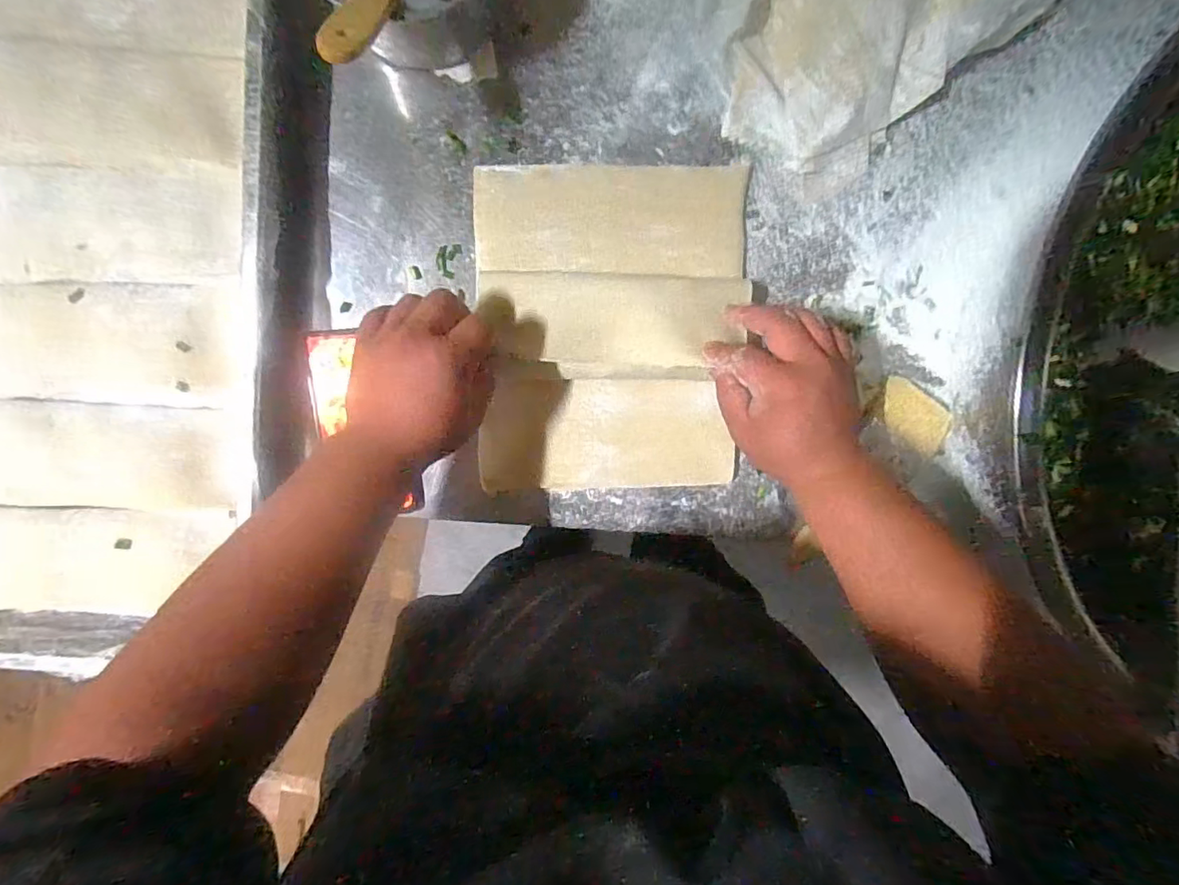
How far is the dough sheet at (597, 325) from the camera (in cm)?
43.7
